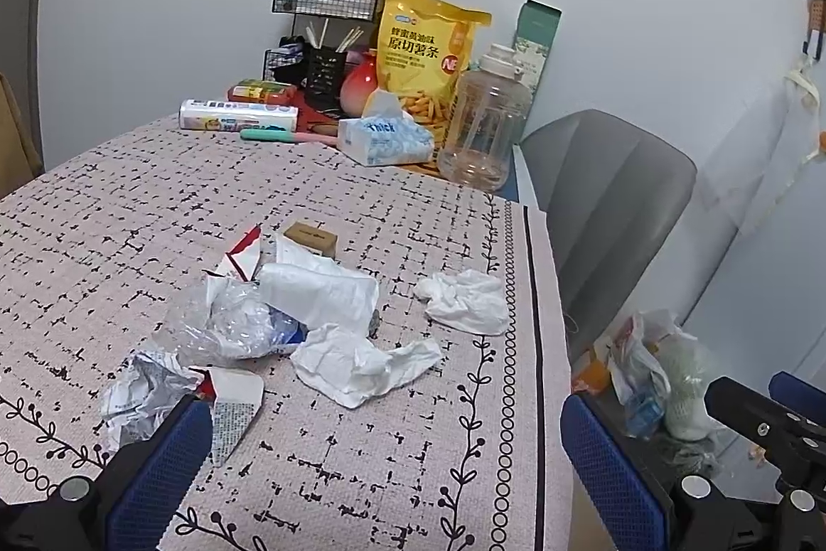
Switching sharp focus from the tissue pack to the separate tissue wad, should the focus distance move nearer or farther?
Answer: nearer
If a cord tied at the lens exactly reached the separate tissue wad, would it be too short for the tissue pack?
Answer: yes
